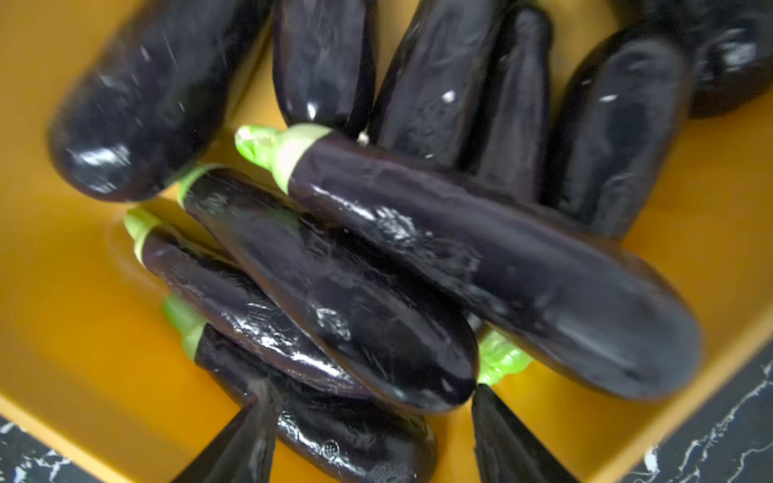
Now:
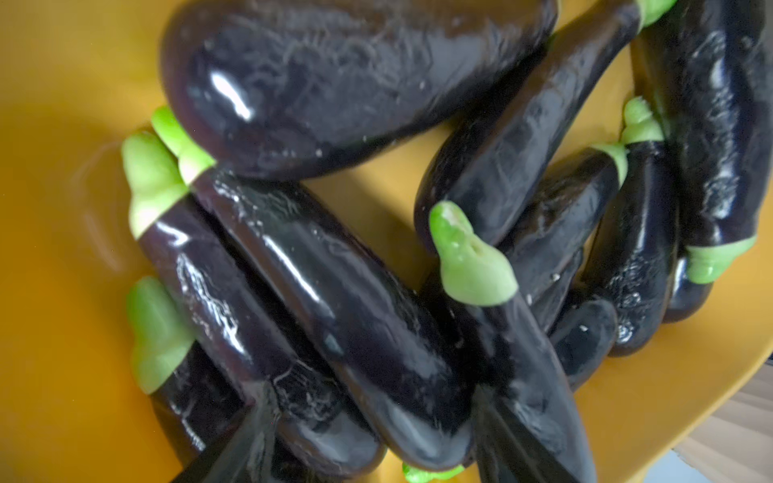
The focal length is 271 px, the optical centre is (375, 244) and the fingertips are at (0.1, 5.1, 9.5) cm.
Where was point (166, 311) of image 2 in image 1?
[183, 307]
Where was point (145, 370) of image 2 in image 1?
[187, 346]
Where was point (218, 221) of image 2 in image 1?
[173, 237]
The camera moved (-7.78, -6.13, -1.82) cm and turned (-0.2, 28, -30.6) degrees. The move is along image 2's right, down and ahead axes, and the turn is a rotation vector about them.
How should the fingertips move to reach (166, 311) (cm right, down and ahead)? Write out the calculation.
Same point in image 1: (183, 307)
Lens distortion: small
Corrected for the turn = (183, 307) rotated by (0.2, -28, 30.6) degrees = (-172, 107)
Disparity in x = -172 - 166 = -338 px
Pixels from centre = -172 - 375 = -547 px
Depth = (focal length × move right - pixels from centre × move ahead) / disparity = (271 × (-7.78) - (-547) × (-1.82)) / (-338) = (-2108.38 - 995.54) / (-338) = -3103.92 / (-338) = 9.2 cm
Right of the camera ≈ -7.1 cm
Down from the camera ≈ 2.1 cm
From the fingertips = (right, down, depth) - fingertips = (-7.1, 2.1, 9.2) - (0.1, 5.1, 9.5) = (-7.2, -3.0, -0.3) cm
Between the fingers? no
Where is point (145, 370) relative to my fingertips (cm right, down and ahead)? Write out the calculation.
Same point in image 1: (187, 346)
Lens distortion: small
Corrected for the turn = (187, 346) rotated by (0.2, -28, 30.6) degrees = (-214, 172)
Disparity in x = -214 - 145 = -359 px
Pixels from centre = -214 - 375 = -589 px
Depth = (focal length × move right - pixels from centre × move ahead) / disparity = (271 × (-7.78) - (-589) × (-1.82)) / (-359) = (-2108.38 - 1071.98) / (-359) = -3180.36 / (-359) = 8.9 cm
Right of the camera ≈ -7.5 cm
Down from the camera ≈ 3.8 cm
From the fingertips = (right, down, depth) - fingertips = (-7.5, 3.8, 8.9) - (0.1, 5.1, 9.5) = (-7.6, -1.3, -0.6) cm
Between the fingers? no
